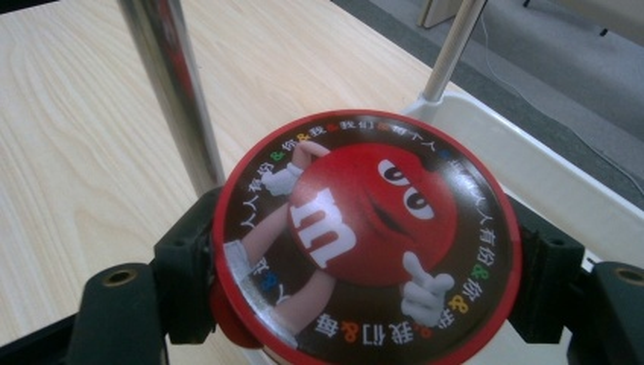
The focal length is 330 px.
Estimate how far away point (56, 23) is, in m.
0.35
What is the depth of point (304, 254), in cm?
7.0
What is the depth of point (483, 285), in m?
0.07
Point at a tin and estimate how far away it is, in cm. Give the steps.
Position in the image: (365, 238)
Endpoints: (213, 236), (518, 236)
Apparent span = 518 - 213 = 305 px
True span: about 6.8 cm
Depth = focal length * true span / apparent span = 330 * 6.8 / 305 = 7.4 cm
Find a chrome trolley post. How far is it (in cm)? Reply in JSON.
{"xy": [173, 92], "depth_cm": 8.5}
